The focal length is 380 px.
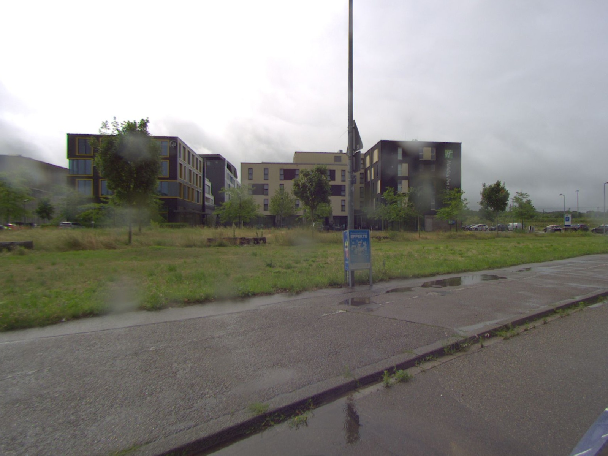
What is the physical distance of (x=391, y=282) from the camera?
9.09 m

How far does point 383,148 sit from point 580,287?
62766mm

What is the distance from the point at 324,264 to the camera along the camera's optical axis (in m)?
12.2

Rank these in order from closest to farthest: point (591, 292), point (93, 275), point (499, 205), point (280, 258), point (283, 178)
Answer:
point (591, 292) < point (93, 275) < point (280, 258) < point (499, 205) < point (283, 178)

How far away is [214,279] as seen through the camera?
8938 mm

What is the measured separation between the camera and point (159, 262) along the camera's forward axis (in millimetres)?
12591

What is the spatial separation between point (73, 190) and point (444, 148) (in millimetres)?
62855

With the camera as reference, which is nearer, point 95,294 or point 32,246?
point 95,294

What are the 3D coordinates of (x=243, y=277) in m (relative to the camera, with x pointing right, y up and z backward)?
(-1.45, -1.14, -9.06)

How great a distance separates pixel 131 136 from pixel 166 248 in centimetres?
569

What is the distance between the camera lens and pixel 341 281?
877 cm

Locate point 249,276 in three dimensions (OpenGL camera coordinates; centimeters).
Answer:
(-140, -118, -974)

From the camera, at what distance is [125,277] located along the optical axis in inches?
372

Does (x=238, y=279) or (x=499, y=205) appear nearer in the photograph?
(x=238, y=279)

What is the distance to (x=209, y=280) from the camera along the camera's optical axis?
848 cm

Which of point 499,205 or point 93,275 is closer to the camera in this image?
point 93,275

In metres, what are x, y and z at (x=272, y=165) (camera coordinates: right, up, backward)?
(-6.37, 12.32, -76.81)

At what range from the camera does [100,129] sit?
1950cm

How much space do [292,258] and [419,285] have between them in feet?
20.1

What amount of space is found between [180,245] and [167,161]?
49.4m

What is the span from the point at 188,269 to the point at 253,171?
6714 cm

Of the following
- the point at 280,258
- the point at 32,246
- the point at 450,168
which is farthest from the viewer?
the point at 450,168

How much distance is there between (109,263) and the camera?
41.4 feet
